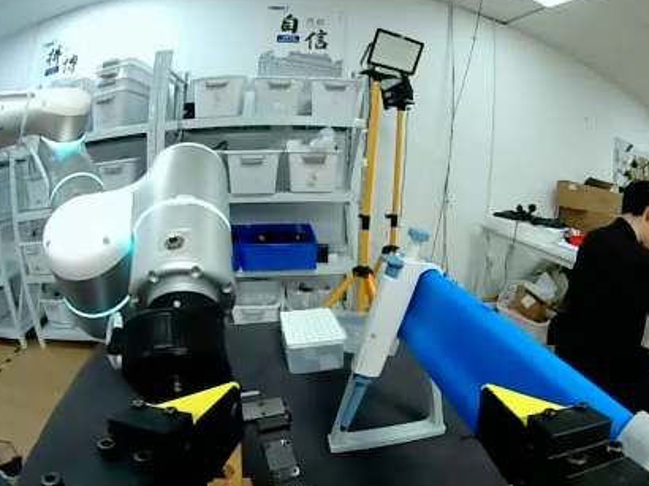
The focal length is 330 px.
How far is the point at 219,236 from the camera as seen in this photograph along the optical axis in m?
0.280

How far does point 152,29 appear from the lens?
1.883 metres

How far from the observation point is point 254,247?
1.767m

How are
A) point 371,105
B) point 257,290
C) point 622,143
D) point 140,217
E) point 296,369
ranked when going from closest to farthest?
point 140,217, point 296,369, point 371,105, point 257,290, point 622,143

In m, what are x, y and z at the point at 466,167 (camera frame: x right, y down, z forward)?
(1.139, -0.643, 2.513)

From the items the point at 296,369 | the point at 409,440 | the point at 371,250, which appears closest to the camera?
the point at 409,440

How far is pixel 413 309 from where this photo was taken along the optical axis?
27.9 centimetres

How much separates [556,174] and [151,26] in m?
3.790

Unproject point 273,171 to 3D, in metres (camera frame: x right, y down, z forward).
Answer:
(-0.270, -0.370, 1.696)

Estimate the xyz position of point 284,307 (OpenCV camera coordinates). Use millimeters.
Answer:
(-245, 384, 1966)

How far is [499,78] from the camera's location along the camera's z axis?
2.387 m

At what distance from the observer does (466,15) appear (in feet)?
7.238

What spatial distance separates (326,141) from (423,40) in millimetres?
1471

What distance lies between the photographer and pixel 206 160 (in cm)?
33.6

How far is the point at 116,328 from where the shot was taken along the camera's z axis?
9.36 inches

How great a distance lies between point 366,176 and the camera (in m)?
1.721

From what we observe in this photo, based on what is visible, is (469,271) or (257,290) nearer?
(257,290)

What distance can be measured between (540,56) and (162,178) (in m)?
3.522

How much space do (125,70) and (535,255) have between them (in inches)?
140.40

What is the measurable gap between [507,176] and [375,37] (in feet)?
6.092

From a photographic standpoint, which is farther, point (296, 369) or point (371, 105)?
point (371, 105)

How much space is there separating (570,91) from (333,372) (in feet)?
11.977

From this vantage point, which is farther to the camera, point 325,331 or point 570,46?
point 570,46
